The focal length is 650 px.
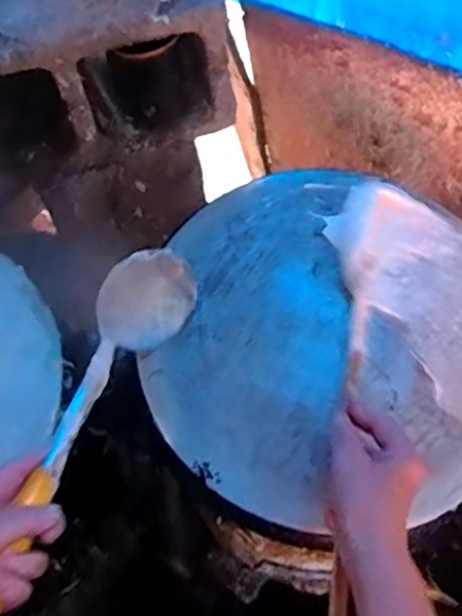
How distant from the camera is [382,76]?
821 millimetres

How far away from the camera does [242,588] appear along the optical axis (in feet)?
3.42

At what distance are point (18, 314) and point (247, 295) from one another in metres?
0.23

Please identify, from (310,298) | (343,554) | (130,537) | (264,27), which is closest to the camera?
(343,554)

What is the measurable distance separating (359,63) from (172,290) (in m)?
0.43

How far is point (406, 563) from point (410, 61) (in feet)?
1.91

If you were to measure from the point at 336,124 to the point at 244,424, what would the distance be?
1.797ft

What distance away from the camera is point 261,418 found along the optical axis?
0.61m

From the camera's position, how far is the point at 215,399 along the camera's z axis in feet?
2.05

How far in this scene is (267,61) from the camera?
3.252ft

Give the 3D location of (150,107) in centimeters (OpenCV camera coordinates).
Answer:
(-10.2, -25.3, 79.8)

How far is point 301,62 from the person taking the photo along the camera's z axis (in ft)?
2.97

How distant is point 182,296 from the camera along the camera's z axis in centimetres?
65.1

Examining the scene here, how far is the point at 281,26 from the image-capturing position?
0.88 meters

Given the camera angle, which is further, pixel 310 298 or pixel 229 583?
pixel 229 583

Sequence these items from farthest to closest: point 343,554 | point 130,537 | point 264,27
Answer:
point 130,537
point 264,27
point 343,554

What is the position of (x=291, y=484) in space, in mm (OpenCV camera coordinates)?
(52, 149, 588)

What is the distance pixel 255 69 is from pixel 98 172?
14.02 inches

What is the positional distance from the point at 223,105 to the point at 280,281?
26.6 cm

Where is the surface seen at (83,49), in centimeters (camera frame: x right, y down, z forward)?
(-16.0, -27.9, 67.6)

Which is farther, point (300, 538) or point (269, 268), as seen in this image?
point (269, 268)

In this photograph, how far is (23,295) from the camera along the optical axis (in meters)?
0.67

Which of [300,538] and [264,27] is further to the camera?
[264,27]
